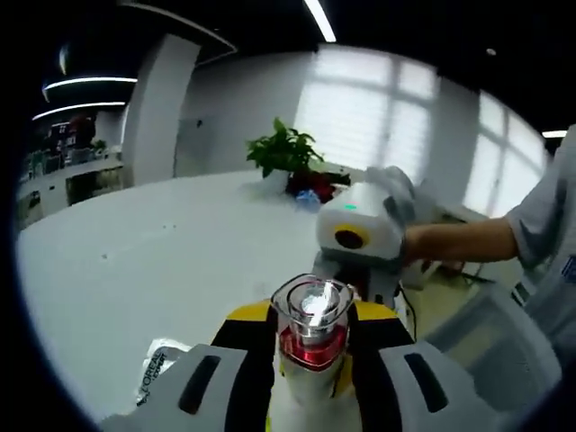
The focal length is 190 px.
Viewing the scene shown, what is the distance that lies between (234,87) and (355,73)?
1719 mm

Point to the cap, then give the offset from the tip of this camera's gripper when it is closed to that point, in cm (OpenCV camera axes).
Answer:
(310, 310), offset (0.5, -0.5, -3.5)

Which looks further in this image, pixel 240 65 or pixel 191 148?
pixel 191 148

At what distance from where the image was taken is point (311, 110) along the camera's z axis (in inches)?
83.37

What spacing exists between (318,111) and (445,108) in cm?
168.9

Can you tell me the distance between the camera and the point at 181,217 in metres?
0.49

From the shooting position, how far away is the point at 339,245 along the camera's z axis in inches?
6.06

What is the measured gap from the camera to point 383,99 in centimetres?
186.4

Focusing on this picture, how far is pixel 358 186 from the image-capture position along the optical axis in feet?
0.50

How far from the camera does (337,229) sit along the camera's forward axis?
0.462ft

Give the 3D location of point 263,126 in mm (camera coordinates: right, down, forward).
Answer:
(-580, -1269, 2262)

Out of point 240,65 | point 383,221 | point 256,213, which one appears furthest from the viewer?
point 240,65

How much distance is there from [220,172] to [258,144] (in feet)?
6.46

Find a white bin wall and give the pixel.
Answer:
(486, 333)

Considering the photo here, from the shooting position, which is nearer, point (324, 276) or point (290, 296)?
point (290, 296)

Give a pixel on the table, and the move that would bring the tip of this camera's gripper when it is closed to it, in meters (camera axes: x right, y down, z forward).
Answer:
(153, 261), offset (-0.306, 0.029, 0.161)

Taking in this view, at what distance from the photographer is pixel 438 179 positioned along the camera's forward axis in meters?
1.93

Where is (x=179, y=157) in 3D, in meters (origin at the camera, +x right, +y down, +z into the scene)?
(-2.162, -1.087, 2.577)

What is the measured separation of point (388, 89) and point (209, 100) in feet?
8.52

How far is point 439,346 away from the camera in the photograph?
184mm

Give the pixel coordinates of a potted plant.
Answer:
[286,153]
